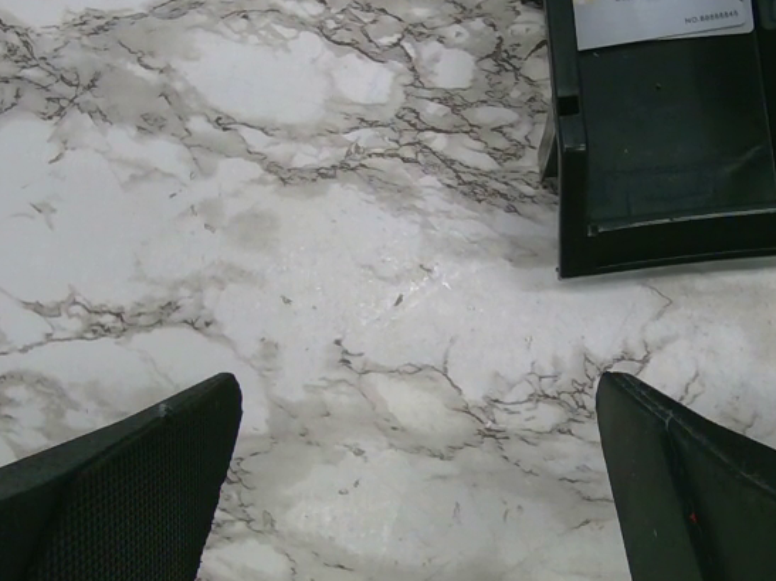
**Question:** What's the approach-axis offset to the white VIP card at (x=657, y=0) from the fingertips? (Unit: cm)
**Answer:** 21.8 cm

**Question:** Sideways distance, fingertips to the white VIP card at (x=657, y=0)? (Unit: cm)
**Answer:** right by 10.9 cm

